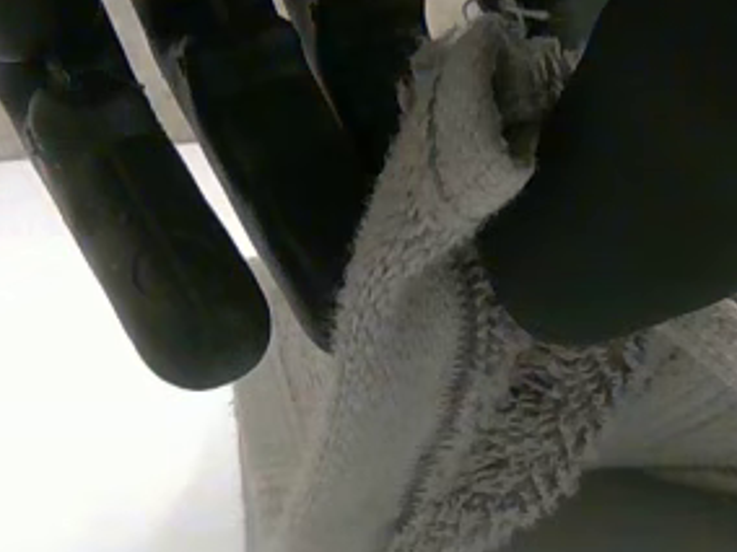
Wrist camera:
farther from camera (the point at column 219, row 545 vs the point at column 86, row 441): the point at column 86, row 441
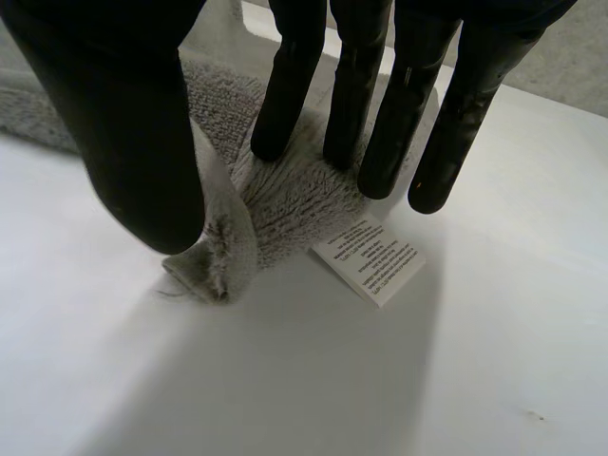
farther from camera (the point at column 167, row 367 vs the point at column 547, row 285): the point at column 547, row 285
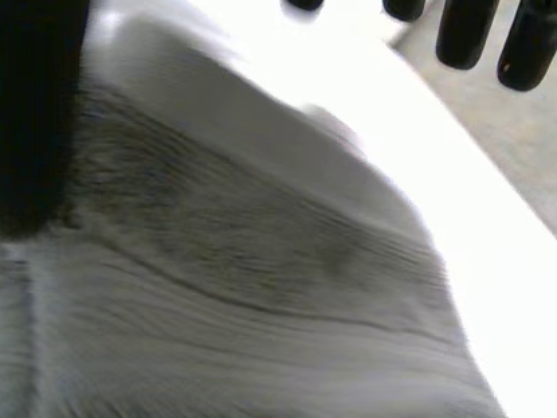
farther from camera (the point at column 430, row 42 vs the point at column 400, row 82): the point at column 430, row 42
